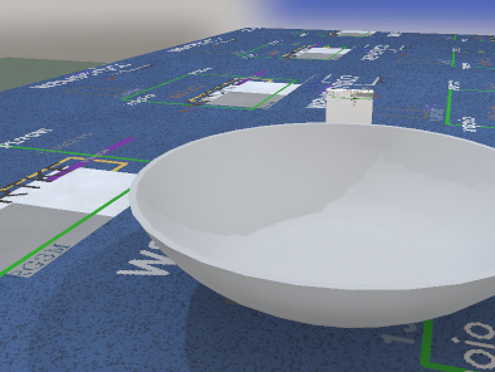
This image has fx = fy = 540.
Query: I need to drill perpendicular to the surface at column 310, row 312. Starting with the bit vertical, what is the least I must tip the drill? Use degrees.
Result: Roughly 52°
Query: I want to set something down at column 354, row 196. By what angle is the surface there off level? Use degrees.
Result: Roughly 34°
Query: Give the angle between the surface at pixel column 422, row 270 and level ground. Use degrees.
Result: Roughly 2°
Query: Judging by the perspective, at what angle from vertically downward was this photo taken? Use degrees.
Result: Roughly 68°
